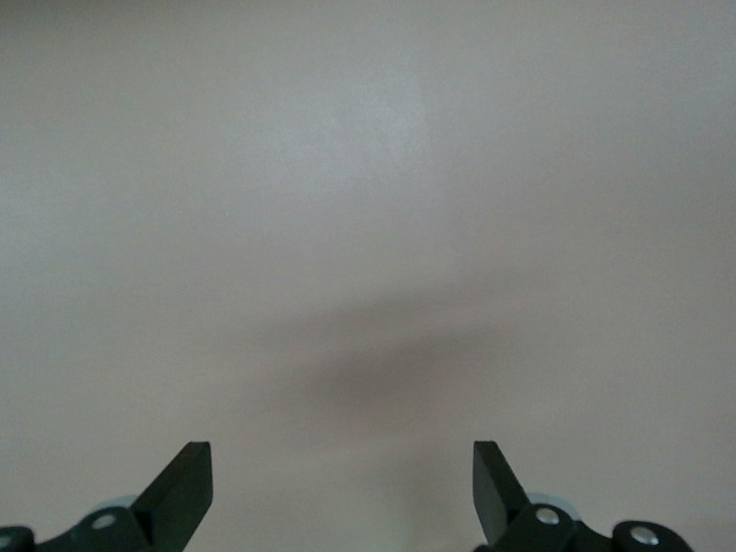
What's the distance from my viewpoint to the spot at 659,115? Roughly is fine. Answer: Roughly 54 cm.
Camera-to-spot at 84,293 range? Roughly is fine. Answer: That's 59 cm.
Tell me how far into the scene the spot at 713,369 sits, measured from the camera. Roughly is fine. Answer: Its depth is about 60 cm.
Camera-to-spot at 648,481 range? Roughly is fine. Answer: 63 cm, roughly.
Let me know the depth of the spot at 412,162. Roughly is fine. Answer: Maybe 56 cm.
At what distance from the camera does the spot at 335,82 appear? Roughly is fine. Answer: It's about 54 cm away.
